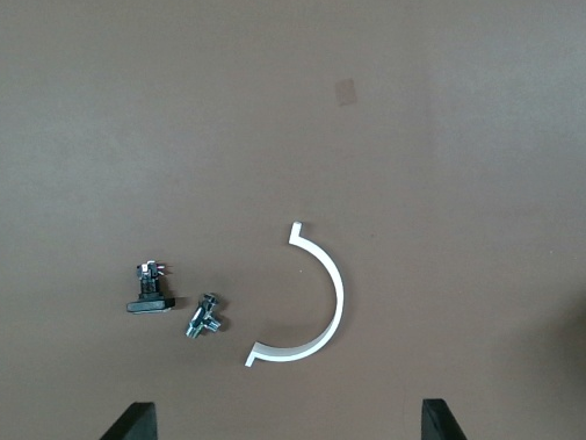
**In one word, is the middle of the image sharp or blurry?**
Sharp

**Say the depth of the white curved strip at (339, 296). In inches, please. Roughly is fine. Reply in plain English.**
The white curved strip at (339, 296) sits 21 inches from the camera.

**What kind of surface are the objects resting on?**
A plain brownish-grey flat surface

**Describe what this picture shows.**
A white C-shaped strip, a small metal connector-like piece and a small black part lie on a plain brownish-grey surface, with two dark gripper tips at the bottom edge.

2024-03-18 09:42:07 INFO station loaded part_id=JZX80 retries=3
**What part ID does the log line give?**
JZX80

